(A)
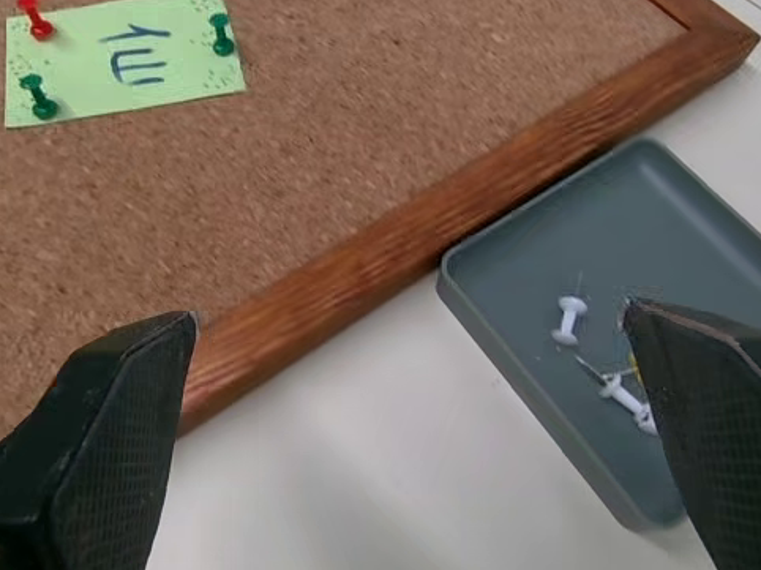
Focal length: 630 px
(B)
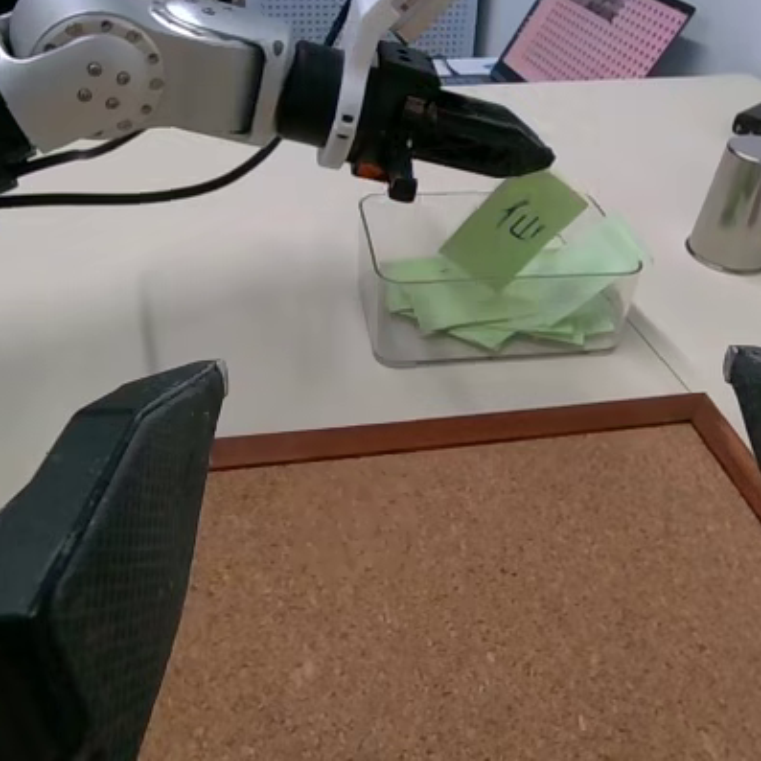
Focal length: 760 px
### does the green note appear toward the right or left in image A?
left

